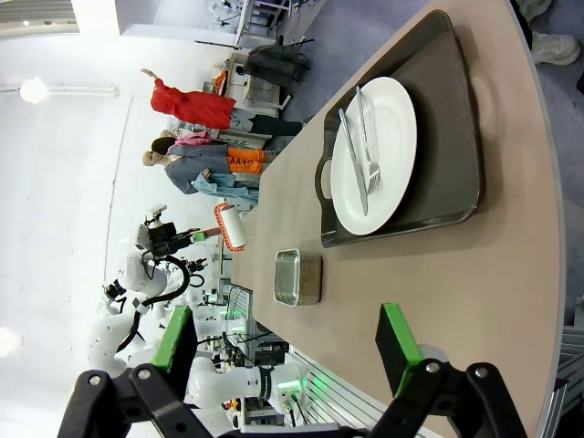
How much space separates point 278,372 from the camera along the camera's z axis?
3.578 feet

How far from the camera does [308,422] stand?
1011 millimetres

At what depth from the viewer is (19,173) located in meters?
3.707

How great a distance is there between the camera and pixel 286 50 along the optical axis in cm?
376.5

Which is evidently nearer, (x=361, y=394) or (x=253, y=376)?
(x=361, y=394)

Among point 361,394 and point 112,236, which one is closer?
point 361,394

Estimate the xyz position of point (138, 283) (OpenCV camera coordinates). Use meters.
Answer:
(-0.459, 0.172, 0.899)

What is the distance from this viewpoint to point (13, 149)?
3.652 m

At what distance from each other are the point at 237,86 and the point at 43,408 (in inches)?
235.38

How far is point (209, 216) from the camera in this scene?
4779 mm

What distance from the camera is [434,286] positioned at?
1.240 ft

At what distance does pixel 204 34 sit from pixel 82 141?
238.4 centimetres

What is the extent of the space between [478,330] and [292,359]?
1002 millimetres

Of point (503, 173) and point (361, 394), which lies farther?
point (361, 394)

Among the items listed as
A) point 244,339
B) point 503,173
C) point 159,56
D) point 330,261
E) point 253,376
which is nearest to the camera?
point 503,173

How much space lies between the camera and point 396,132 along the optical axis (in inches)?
18.16

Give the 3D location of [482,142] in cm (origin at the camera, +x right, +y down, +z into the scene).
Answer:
(21.1, -9.2, 32.0)

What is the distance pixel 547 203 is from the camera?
0.777ft

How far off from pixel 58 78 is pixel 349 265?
5360 mm

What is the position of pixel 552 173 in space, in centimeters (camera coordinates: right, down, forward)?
(23.5, -4.7, 23.2)

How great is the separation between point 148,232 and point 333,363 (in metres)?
0.614

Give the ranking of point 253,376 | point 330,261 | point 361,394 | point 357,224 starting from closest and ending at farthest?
point 357,224, point 330,261, point 361,394, point 253,376

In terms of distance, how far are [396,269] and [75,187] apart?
4925 mm
